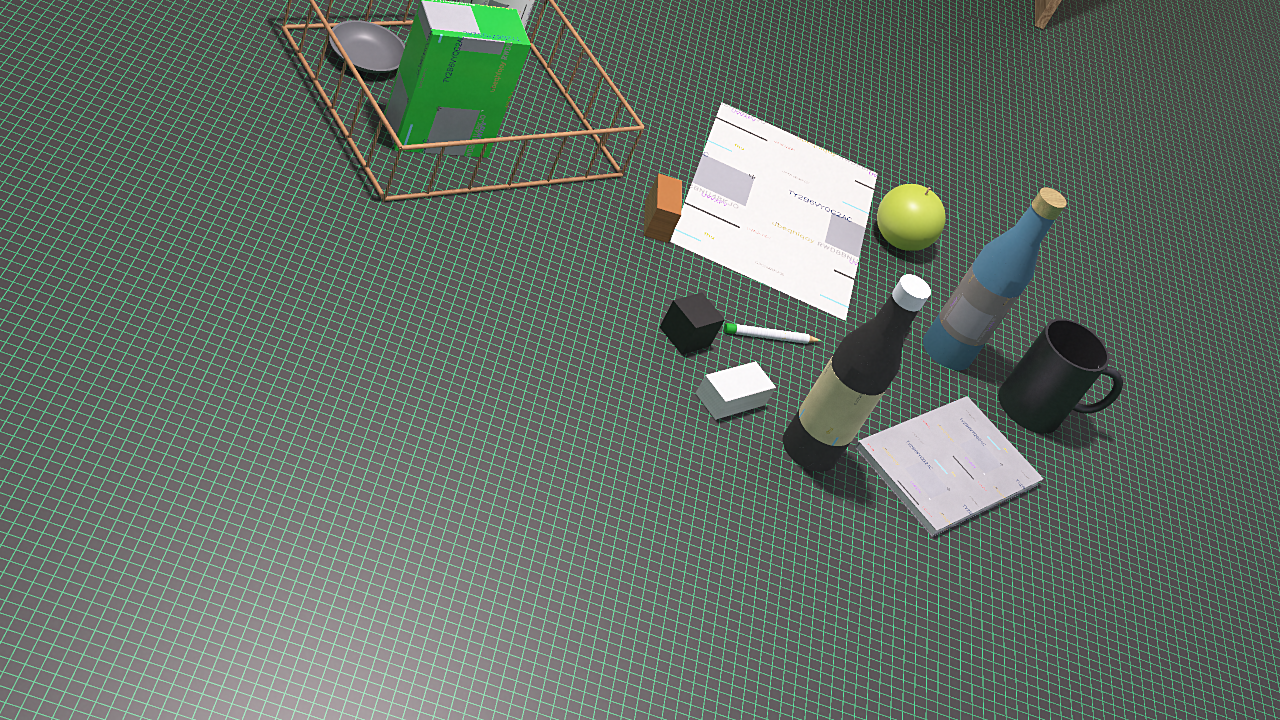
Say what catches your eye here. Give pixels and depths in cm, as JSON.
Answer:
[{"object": "mug", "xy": [1057, 377], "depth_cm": 173.8}, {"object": "bottle", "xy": [991, 286], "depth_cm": 173.4}]

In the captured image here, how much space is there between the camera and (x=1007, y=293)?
173.6cm

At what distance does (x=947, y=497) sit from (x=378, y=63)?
772 mm

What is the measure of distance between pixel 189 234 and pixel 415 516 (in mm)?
365

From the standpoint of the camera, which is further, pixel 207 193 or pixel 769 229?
pixel 769 229

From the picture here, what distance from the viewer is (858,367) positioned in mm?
1534

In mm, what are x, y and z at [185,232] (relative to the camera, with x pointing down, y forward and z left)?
(-119, 1547, 424)

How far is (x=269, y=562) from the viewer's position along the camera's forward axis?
1329 millimetres

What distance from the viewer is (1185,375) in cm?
196.6

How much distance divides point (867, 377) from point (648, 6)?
0.765m

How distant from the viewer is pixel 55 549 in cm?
126.9

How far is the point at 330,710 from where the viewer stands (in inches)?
49.50

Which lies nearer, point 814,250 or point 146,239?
point 146,239

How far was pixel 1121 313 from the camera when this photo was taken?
200.9 cm

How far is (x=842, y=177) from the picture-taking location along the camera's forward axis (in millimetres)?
1997

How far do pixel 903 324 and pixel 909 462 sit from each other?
0.697ft

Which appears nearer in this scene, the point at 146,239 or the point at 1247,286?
the point at 146,239

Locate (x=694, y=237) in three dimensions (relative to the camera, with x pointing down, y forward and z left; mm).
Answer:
(-134, 1814, -60)
